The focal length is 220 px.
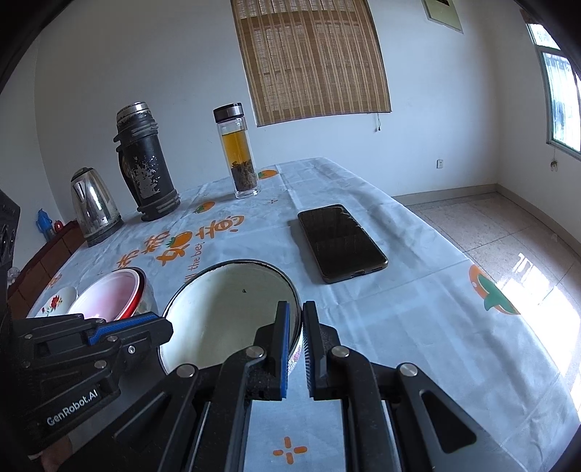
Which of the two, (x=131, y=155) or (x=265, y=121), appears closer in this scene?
(x=131, y=155)

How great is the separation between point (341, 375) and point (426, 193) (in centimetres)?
244.7

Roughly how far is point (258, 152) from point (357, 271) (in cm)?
172.3

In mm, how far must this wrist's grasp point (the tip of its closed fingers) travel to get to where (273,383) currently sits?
62

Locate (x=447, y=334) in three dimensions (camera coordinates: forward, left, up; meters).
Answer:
(0.143, -0.129, -0.070)

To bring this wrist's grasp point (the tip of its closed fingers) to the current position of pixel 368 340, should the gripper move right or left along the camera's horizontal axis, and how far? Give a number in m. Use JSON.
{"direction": "right", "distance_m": 0.059}

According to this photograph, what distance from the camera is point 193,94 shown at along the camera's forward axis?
4.303 feet

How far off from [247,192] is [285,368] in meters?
0.47

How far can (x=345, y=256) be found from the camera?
0.807 feet

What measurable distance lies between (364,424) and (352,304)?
0.512 ft

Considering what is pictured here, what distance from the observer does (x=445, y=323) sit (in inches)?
6.00

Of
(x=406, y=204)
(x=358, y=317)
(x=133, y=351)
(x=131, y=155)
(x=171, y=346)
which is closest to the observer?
(x=133, y=351)

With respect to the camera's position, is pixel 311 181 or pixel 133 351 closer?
pixel 133 351

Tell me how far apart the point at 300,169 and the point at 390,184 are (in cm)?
163.3

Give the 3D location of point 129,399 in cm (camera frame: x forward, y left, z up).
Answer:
(12.8, 15.1, -13.8)

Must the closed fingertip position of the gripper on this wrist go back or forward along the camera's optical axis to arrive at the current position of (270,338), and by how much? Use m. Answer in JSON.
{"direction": "back", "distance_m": 0.038}

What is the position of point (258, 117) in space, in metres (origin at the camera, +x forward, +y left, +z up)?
(1.556, 0.279, 1.064)

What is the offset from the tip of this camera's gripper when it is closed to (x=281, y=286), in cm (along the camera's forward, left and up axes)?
(2.2, 0.8, 1.2)

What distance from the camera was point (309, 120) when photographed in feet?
5.23

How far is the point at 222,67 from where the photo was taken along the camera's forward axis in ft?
4.05

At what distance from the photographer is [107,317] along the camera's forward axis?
0.18m

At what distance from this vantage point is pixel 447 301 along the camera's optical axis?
16.9 cm

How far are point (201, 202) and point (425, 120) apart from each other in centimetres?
216.1

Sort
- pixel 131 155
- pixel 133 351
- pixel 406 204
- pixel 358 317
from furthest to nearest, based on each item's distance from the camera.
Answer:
1. pixel 406 204
2. pixel 131 155
3. pixel 358 317
4. pixel 133 351

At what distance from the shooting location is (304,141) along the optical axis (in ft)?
5.52

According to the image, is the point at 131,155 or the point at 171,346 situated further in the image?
the point at 131,155

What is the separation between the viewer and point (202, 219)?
1.441 ft
